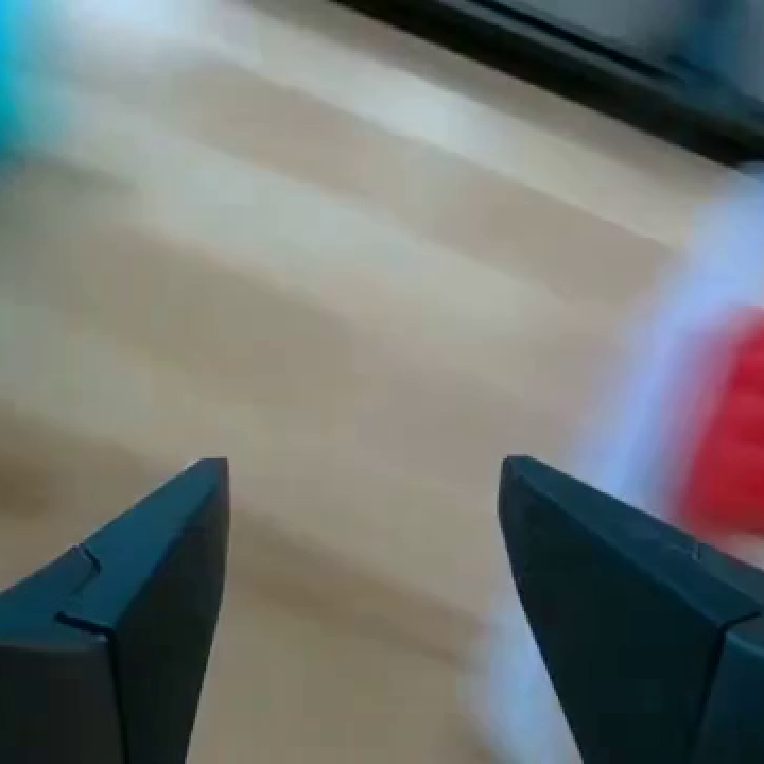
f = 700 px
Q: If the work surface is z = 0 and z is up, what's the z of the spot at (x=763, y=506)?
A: Approximately 3.9 cm
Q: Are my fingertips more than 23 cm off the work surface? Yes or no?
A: No
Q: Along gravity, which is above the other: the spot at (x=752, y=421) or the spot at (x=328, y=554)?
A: The spot at (x=752, y=421)
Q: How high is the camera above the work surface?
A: Approximately 21.4 cm
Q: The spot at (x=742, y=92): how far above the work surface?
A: Approximately 2.4 cm
